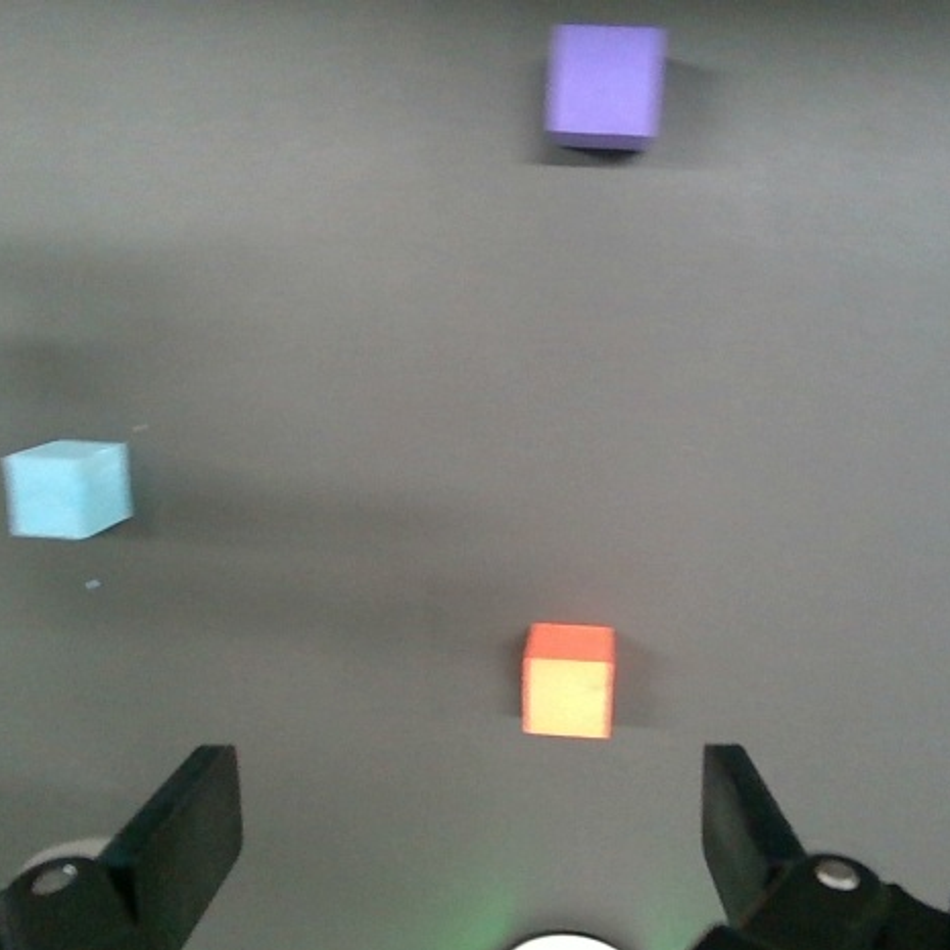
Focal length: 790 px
> If the light blue block located at (68,485) is handed over to where the purple block located at (605,70) sits, which way does it travel in the image, right or left?
Right
> If a cursor that belongs on the orange block located at (568,673) sat on the light blue block located at (68,485) instead, which way would it be off, right or left?
Left
